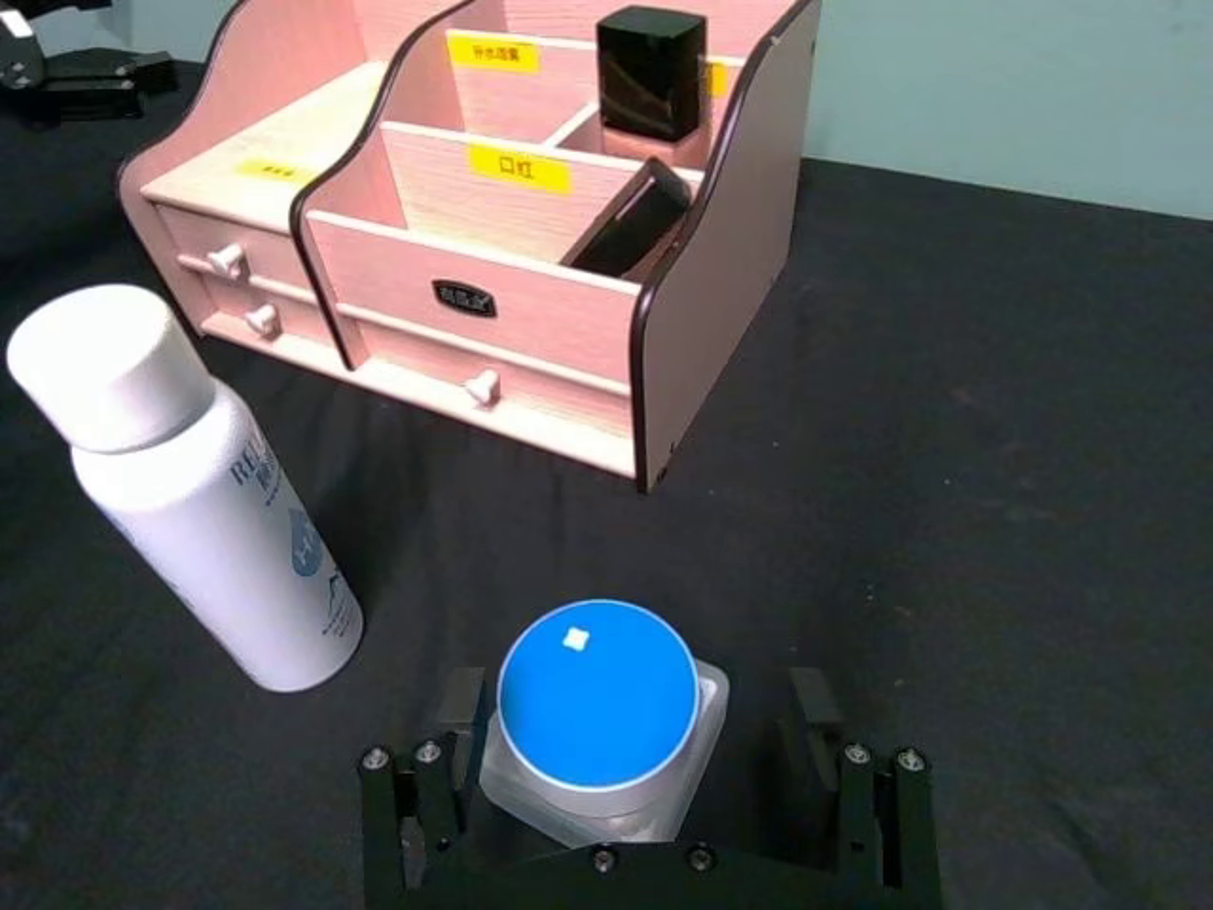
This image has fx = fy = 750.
1. Measure the width of the white bottle from the image.
Looks like 4 cm.
2. what depth is the white bottle at
I'd say 19 cm.
